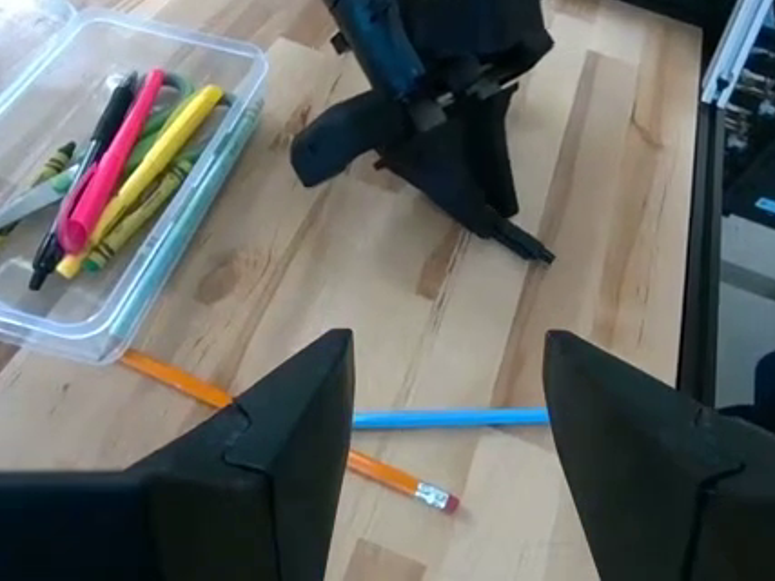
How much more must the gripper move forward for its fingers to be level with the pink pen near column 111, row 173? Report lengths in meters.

Something like 0.215m.

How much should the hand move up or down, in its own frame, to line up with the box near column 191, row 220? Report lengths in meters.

For the arm to point straight at the box near column 191, row 220, its up/down shift in the gripper's frame is 0.036m down.

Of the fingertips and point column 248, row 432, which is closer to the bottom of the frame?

Point column 248, row 432 is closer to the bottom edge than the fingertips.

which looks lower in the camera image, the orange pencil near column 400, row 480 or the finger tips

In the camera image, the orange pencil near column 400, row 480 appears lower than the finger tips.

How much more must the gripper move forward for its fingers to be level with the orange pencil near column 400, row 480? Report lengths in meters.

Something like 0.120m.

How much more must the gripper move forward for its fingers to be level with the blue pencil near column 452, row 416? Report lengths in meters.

Something like 0.146m.

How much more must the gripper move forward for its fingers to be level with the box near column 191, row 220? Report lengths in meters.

Something like 0.217m.

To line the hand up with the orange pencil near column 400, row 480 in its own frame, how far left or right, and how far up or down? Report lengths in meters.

It's 0.012m left and 0.130m down in the gripper's frame.

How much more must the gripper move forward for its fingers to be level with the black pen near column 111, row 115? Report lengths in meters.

Something like 0.254m.

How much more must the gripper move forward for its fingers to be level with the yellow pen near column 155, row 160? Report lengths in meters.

Something like 0.225m.

